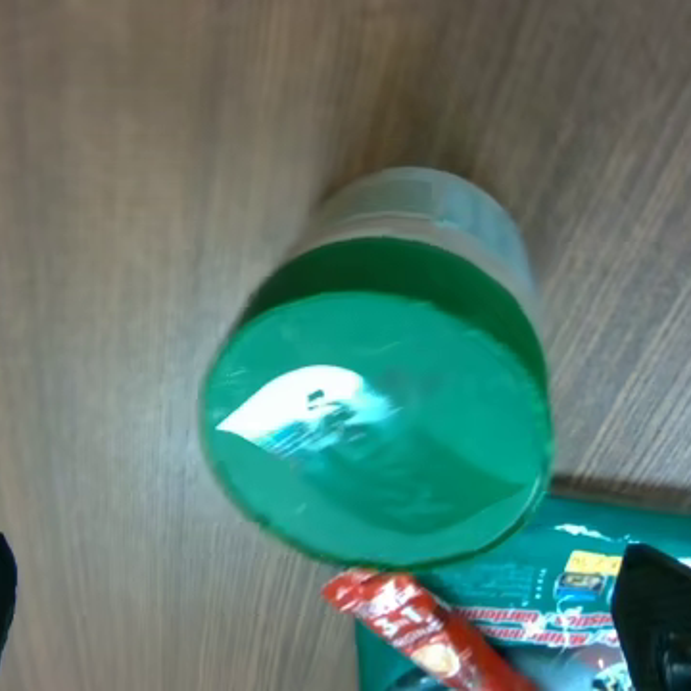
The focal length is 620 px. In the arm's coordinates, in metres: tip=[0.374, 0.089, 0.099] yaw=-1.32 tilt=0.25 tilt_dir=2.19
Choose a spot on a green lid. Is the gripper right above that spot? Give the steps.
Green lid: at (379, 419)
Spot straight below the gripper: (342, 477)
Error right in the picture ≈ 0.005 m
Error up in the picture ≈ 0.013 m
Picture right, in the arm's axes = (cos(yaw), sin(yaw)) = (cos(-1.32), sin(-1.32)) = (0.248, -0.969)
Picture up, in the arm's axes = (-sin(yaw), cos(yaw)) = (0.969, 0.248)
Move = error right · picture right + error up · picture up = 0.005 · (0.248, -0.969) + 0.013 · (0.969, 0.248) = (0.014, -0.002) m
Goal = tip + move = (0.374, 0.089) + (0.014, -0.002) = (0.388, 0.087) m
Distance to move = √(0.014² + (-0.002)²) = 0.014 m
Lined up (within 0.02 m)? 0.014 < 0.02, so yes
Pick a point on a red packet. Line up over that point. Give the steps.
Red packet: at (425, 630)
Spot straight below the gripper: (342, 477)
Error right in the picture ≈ 0.020 m
Error up in the picture ≈ -0.124 m
Picture right, in the arm's axes = (cos(yaw), sin(yaw)) = (cos(-1.32), sin(-1.32)) = (0.248, -0.969)
Picture up, in the arm's axes = (-sin(yaw), cos(yaw)) = (0.969, 0.248)
Move = error right · picture right + error up · picture up = 0.020 · (0.248, -0.969) + (-0.124) · (0.969, 0.248) = (-0.115, -0.050) m
Goal = tip + move = (0.374, 0.089) + (-0.115, -0.050) = (0.259, 0.039) m
Distance to move = √((-0.115)² + (-0.050)²) = 0.125 m
Lined up to begin with (within 0.02 m)? 0.125 ≥ 0.02, so no
